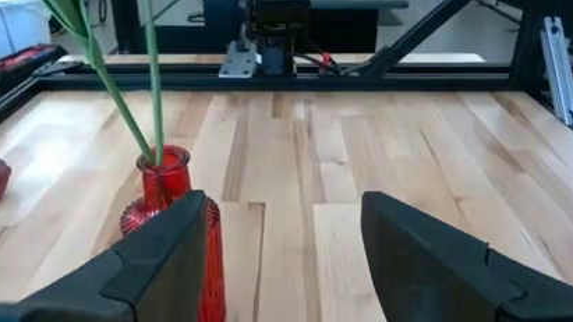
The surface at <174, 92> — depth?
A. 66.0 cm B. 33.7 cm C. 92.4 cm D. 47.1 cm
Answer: A.
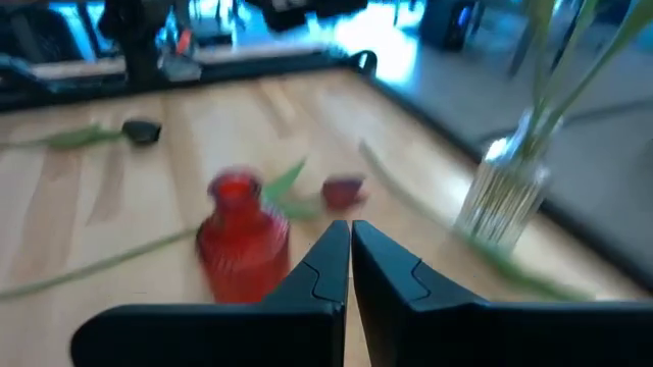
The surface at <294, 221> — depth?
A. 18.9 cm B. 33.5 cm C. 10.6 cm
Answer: B.
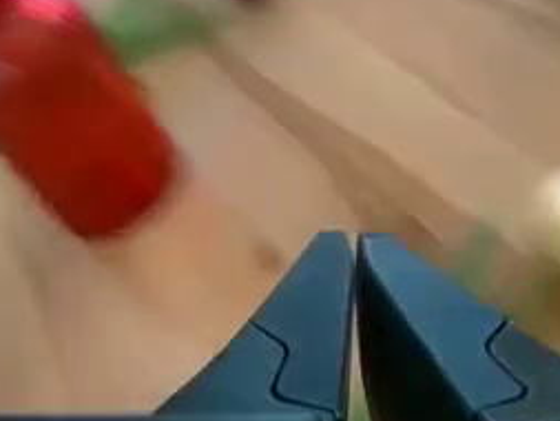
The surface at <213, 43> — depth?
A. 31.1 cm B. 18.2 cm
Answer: A.
